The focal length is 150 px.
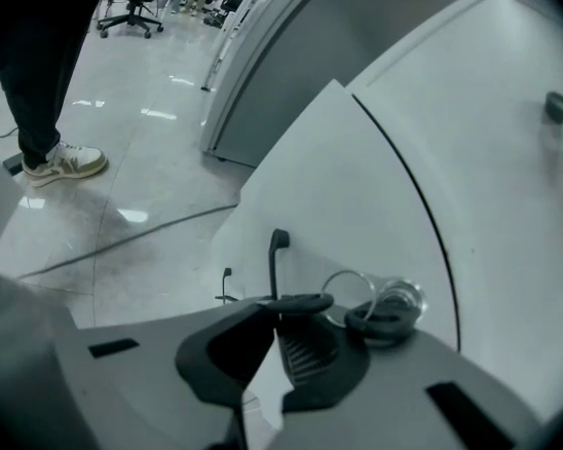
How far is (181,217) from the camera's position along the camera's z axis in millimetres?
396

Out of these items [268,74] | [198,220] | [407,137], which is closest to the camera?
[407,137]

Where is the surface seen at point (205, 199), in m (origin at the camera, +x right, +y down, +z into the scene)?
(-0.240, -0.079, 0.462)

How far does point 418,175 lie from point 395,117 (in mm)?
45

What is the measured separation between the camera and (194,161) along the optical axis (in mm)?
483

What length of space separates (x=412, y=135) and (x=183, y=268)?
464 mm

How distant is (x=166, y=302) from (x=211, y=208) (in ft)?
0.959

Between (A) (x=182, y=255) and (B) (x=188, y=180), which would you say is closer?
(A) (x=182, y=255)

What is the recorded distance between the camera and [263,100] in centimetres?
35.3

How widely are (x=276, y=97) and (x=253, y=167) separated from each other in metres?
0.318

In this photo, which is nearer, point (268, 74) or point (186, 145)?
point (268, 74)

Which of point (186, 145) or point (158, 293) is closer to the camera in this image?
point (158, 293)

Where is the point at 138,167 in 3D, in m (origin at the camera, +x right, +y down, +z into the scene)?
(-0.436, -0.169, 0.354)

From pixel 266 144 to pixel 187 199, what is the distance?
0.329m

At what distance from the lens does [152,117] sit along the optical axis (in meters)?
0.427

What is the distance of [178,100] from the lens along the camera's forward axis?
0.531 m

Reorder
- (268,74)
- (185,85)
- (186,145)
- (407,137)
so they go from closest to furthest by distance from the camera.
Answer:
(407,137)
(268,74)
(186,145)
(185,85)

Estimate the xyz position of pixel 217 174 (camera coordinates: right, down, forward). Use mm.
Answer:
(-233, -183, 522)

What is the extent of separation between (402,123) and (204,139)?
512mm

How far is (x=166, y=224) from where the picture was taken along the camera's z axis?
0.364m

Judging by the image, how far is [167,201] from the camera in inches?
15.15

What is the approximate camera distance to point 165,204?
1.241 feet

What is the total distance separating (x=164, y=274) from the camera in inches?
12.57
